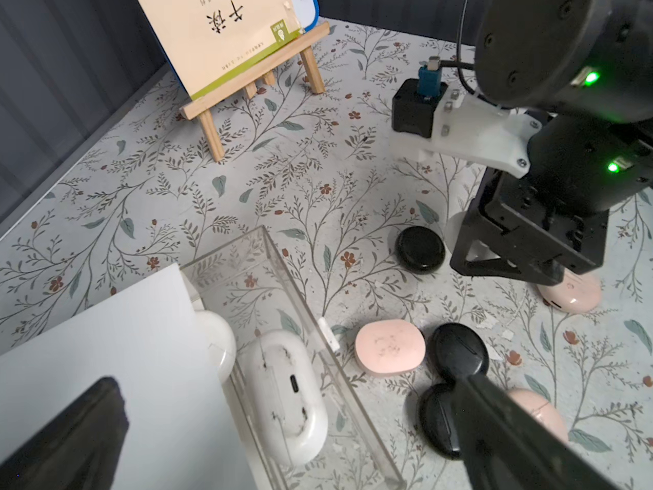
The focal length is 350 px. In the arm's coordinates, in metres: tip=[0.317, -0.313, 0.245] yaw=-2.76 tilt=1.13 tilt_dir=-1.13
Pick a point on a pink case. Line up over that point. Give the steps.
Pink case: at (391, 348)
Going straight down, the gripper lands at: (311, 433)
Offset right in the image ≈ 0.062 m
Offset up in the image ≈ 0.064 m
Image right, in the arm's axes = (cos(yaw), sin(yaw)) = (cos(-2.76), sin(-2.76)) = (-0.928, -0.372)
Image up, in the arm's axes = (-sin(yaw), cos(yaw)) = (0.372, -0.928)
Move = offset right · image right + offset up · image up = 0.062 · (-0.928, -0.372) + 0.064 · (0.372, -0.928) = (-0.034, -0.082) m
Target = tip + move = (0.317, -0.313) + (-0.034, -0.082) = (0.283, -0.395) m
Length of the move = √((-0.034)² + (-0.082)²) = 0.089 m
Lined up to begin with (within 0.02 m)? 0.089 ≥ 0.02, so no
